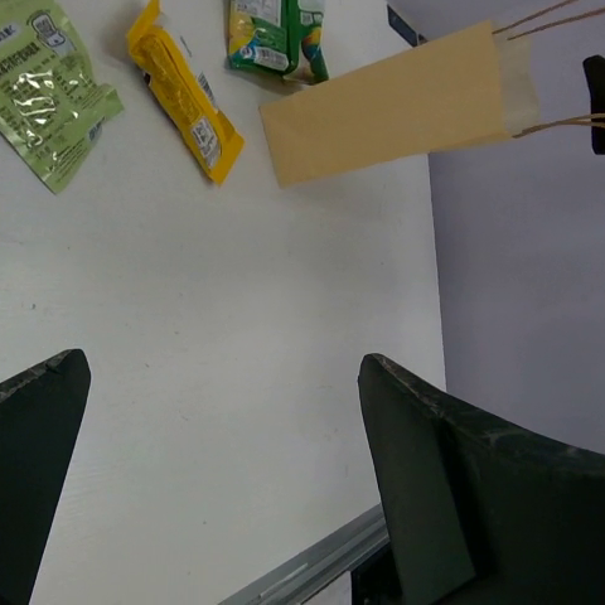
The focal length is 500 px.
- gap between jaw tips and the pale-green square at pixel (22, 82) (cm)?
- roughly 25.3 cm
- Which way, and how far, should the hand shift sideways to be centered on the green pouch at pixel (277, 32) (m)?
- right 0.039 m
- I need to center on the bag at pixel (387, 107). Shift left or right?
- right
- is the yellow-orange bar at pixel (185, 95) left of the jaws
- yes
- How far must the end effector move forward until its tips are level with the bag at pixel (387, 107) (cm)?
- roughly 30.6 cm
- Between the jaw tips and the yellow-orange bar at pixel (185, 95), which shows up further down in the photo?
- the jaw tips
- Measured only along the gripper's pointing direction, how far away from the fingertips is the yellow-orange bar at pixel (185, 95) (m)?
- roughly 0.286 m
